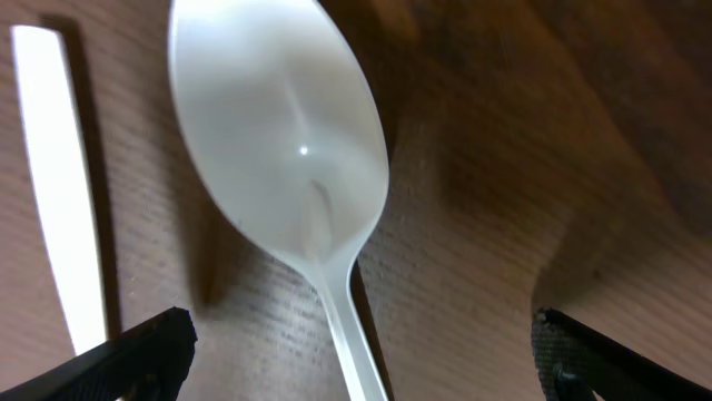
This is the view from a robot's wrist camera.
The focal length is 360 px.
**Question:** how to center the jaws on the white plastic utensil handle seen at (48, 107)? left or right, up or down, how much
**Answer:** Translate 6.4 centimeters left and 5.7 centimeters up.

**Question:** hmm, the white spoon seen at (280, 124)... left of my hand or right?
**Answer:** Left, judging by the image.

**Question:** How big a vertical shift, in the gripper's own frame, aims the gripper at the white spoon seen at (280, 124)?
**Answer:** Offset is 5.4 centimeters up.

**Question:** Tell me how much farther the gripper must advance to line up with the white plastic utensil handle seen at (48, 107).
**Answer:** The white plastic utensil handle seen at (48, 107) is 0.5 centimeters ahead.

